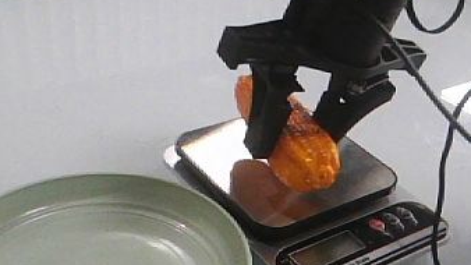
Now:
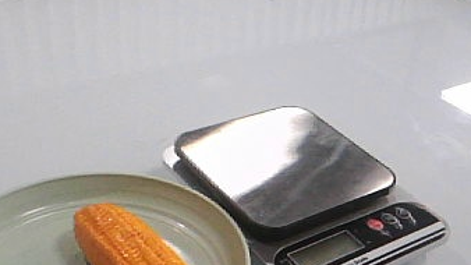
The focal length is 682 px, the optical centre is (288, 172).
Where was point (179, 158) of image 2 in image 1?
[179, 157]
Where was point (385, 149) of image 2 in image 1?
[386, 149]
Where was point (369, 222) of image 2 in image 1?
[371, 222]
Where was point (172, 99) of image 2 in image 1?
[172, 99]
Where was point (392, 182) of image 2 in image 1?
[393, 181]
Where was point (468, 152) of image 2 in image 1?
[469, 152]
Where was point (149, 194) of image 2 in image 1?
[150, 194]
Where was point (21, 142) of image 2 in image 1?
[21, 142]
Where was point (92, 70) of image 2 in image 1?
[92, 69]
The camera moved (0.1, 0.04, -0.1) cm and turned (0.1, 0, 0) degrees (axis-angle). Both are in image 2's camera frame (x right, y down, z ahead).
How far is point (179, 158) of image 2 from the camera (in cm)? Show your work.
Same point in image 1: (179, 157)
Lens distortion: small
Corrected for the turn = (179, 157) rotated by (-0.1, 0, 0) degrees = (179, 158)
Parallax in x = 179 - 179 = 0 px, too small to triangulate
Depth ≈ 55.2 cm
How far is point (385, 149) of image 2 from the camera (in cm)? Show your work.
Same point in image 1: (386, 149)
Lens distortion: small
Corrected for the turn = (386, 149) rotated by (-0.1, 0, 0) degrees = (386, 150)
Parallax in x = 386 - 385 = 1 px, too small to triangulate
Depth ≈ 64.6 cm
